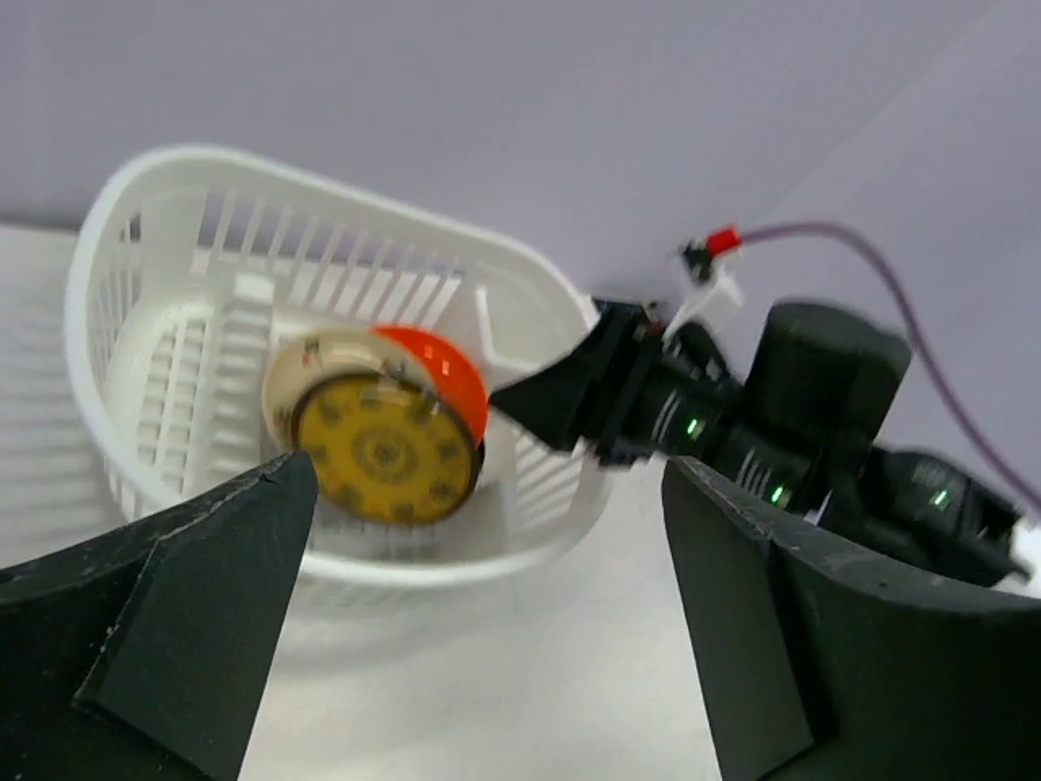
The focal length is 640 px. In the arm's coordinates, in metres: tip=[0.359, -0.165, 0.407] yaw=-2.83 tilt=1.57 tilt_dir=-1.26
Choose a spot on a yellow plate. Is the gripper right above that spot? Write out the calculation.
Yellow plate: at (392, 451)
Where the gripper would land: (196, 749)
Offset right in the image ≈ 0.066 m
Offset up in the image ≈ 0.192 m
Image right, in the arm's axes = (cos(yaw), sin(yaw)) = (cos(-2.83), sin(-2.83)) = (-0.952, -0.307)
Image up, in the arm's axes = (-sin(yaw), cos(yaw)) = (0.307, -0.952)
Move = offset right × image right + offset up × image up = 0.066 × (-0.952, -0.307) + 0.192 × (0.307, -0.952) = (-0.004, -0.203) m
Target = tip + move = (0.359, -0.165) + (-0.004, -0.203) = (0.355, -0.368) m
Distance to move = √((-0.004)² + (-0.203)²) = 0.203 m
Lined up (within 0.02 m)? 0.203 ≥ 0.02, so no
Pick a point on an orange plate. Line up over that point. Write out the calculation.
Orange plate: at (457, 378)
Where the gripper would land: (196, 749)
Offset right in the image ≈ 0.115 m
Offset up in the image ≈ 0.290 m
Image right, in the arm's axes = (cos(yaw), sin(yaw)) = (cos(-2.83), sin(-2.83)) = (-0.952, -0.307)
Image up, in the arm's axes = (-sin(yaw), cos(yaw)) = (0.307, -0.952)
Move = offset right × image right + offset up × image up = 0.115 × (-0.952, -0.307) + 0.290 × (0.307, -0.952) = (-0.020, -0.311) m
Target = tip + move = (0.359, -0.165) + (-0.020, -0.311) = (0.339, -0.476) m
Distance to move = √((-0.020)² + (-0.311)²) = 0.312 m
Lined up before moving (within 0.02 m)? 0.312 ≥ 0.02, so no
